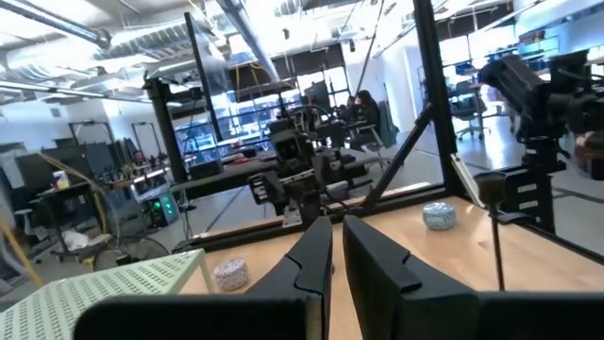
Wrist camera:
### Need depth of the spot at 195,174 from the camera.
I'd say 1135 millimetres.

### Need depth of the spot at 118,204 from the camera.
I'd say 4183 millimetres.

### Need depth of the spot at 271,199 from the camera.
I'd say 557 millimetres.

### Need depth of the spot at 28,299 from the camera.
I'd say 359 millimetres.

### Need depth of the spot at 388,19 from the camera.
I'd say 4317 millimetres.

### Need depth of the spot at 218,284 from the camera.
I'd say 560 millimetres.

